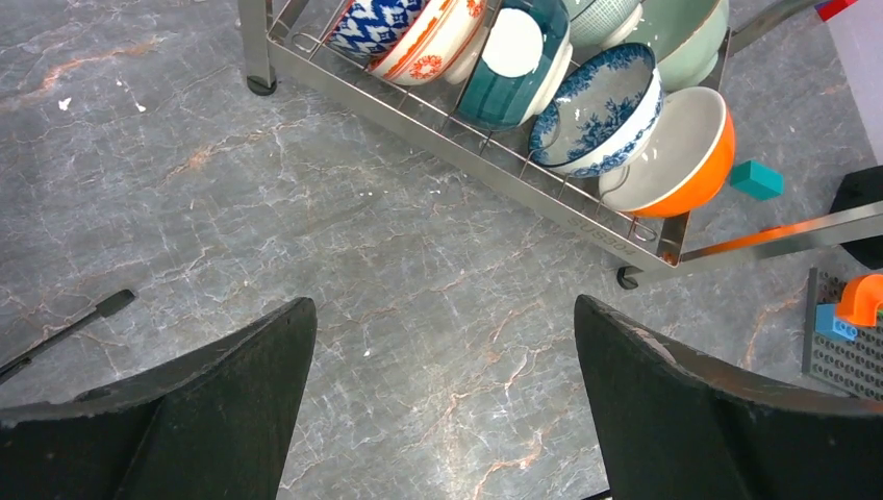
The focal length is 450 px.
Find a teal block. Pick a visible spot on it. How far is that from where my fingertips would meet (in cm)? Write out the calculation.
Where the fingertips would meet: pixel (442, 308), depth ≈ 14.9 cm
Teal block: pixel (755, 179), depth ≈ 49.6 cm
Ahead = object depth − fingertip depth = 49.6 − 14.9 = 34.7 cm
Right of the fingertips ≈ 34.3 cm
Down from the fingertips ≈ -9.9 cm
Total distance = √(ahead² + right² + down²) = √(34.7² + 34.3² + (-9.9)²) = 49.8 cm
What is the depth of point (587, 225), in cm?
36.2
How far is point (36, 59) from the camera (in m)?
0.33
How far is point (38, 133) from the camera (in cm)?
31.7
